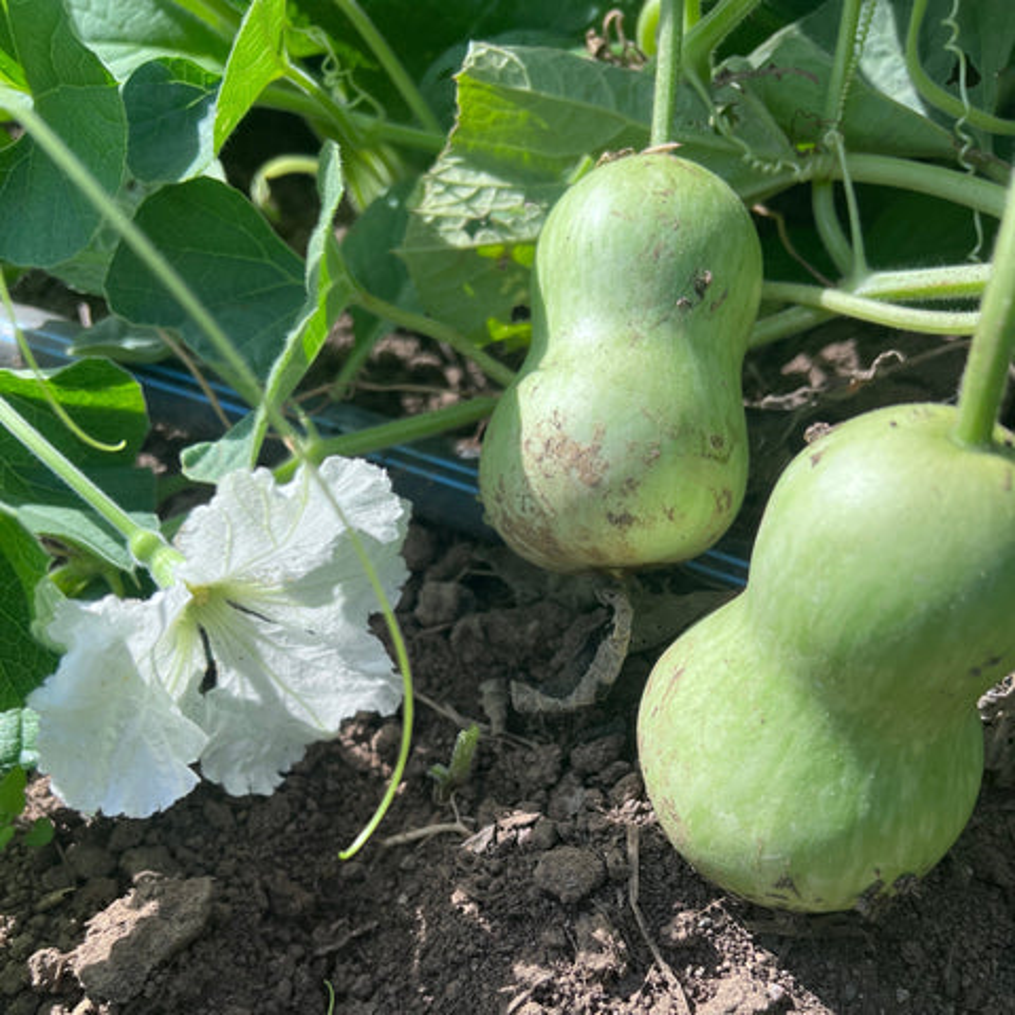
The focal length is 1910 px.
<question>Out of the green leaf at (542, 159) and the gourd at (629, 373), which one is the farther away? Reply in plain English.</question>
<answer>The green leaf.</answer>
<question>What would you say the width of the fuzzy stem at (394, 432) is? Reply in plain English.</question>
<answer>Best guess: 0.9 cm.</answer>
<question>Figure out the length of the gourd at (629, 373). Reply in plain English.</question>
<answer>It measures roughly 14.1 cm.</answer>
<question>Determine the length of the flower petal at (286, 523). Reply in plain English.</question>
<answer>Best guess, 7.0 cm.</answer>
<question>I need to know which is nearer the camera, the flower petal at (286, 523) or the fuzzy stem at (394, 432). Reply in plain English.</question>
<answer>The nearer one is the flower petal.</answer>
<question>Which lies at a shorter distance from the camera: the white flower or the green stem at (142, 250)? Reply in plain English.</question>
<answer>The green stem is closer.</answer>
